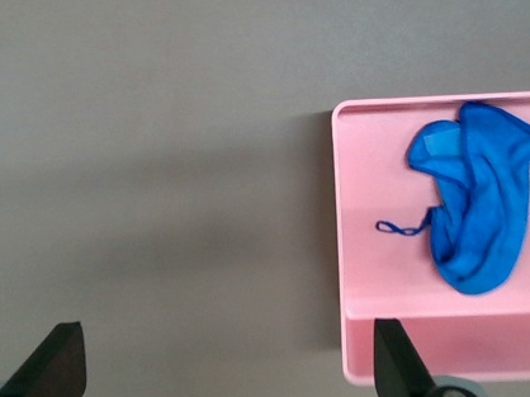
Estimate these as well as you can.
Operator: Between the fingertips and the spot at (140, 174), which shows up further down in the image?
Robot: the fingertips
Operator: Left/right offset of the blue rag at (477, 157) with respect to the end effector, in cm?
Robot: 21.8 cm right
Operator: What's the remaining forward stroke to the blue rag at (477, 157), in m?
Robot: 0.301 m
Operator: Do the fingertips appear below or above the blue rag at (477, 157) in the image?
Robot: below
